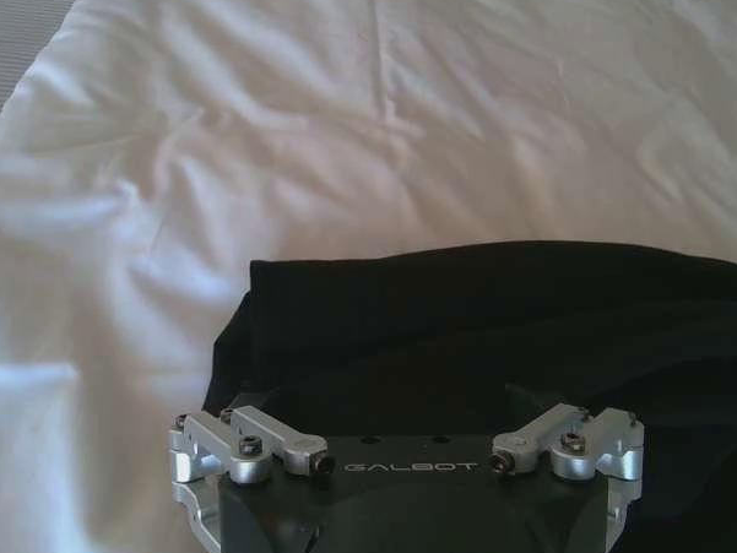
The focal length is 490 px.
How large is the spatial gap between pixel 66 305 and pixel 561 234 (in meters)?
0.30

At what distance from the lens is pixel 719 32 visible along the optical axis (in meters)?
0.57

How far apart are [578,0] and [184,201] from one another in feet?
1.72

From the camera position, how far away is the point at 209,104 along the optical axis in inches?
14.58

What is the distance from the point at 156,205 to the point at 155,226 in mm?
16

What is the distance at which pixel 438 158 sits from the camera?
0.33m

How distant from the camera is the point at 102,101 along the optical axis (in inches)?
13.91

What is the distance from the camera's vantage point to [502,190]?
33.7cm

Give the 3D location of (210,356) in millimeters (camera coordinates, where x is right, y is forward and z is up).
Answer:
(-82, 249, -41)

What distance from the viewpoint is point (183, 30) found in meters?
0.43

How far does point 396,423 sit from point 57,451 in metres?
0.15

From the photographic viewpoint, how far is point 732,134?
0.45 meters

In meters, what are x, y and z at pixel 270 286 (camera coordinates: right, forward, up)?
(-0.048, 0.240, -0.005)

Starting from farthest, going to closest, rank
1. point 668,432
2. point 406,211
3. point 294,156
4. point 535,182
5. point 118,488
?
point 535,182
point 294,156
point 406,211
point 668,432
point 118,488

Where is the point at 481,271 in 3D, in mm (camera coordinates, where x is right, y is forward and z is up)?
(61, 262, 3)

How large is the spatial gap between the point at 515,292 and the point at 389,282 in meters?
0.07

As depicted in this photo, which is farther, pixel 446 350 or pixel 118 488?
pixel 446 350

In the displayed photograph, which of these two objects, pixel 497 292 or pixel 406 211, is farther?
pixel 406 211

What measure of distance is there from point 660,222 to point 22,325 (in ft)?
1.32

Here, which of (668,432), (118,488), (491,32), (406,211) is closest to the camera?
(118,488)

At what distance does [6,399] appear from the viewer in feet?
0.72

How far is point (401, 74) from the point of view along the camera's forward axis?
0.41 m

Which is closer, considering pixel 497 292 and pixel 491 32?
pixel 497 292
